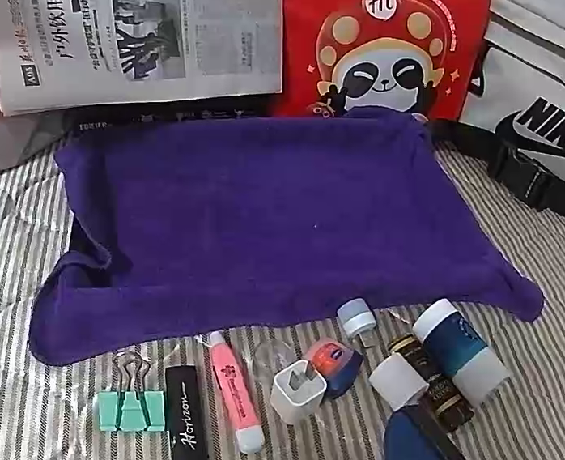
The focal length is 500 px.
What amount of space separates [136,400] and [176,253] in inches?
5.15

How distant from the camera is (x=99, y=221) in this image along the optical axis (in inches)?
14.90

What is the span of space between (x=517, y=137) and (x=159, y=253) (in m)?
0.422

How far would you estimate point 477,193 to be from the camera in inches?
19.82

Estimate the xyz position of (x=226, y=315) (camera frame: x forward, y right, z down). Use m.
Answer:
(0.335, -0.038, 0.058)

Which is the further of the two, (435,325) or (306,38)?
(306,38)

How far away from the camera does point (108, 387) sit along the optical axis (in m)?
0.300

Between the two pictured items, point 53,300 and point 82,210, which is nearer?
point 53,300

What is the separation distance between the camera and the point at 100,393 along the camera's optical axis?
0.290m

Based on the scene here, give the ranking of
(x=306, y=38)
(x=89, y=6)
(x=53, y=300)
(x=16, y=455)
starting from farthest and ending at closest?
1. (x=306, y=38)
2. (x=89, y=6)
3. (x=53, y=300)
4. (x=16, y=455)

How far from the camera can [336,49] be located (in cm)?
47.5

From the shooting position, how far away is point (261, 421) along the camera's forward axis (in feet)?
0.979

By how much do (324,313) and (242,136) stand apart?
0.677 ft

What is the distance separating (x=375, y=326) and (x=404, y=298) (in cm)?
3.1

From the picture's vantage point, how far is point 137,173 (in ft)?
1.469

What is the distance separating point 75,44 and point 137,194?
14.6 centimetres

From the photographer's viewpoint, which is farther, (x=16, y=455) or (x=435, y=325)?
(x=435, y=325)

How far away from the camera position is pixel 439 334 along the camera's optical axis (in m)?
0.331

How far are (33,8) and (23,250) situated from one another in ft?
0.697

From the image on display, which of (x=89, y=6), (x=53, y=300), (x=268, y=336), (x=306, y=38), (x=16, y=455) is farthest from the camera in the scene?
(x=306, y=38)

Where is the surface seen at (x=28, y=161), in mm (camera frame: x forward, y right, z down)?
(465, -259, -75)

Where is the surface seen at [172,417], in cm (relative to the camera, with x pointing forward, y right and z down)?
(28.2, -6.4, 11.4)

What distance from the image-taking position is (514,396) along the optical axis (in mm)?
330
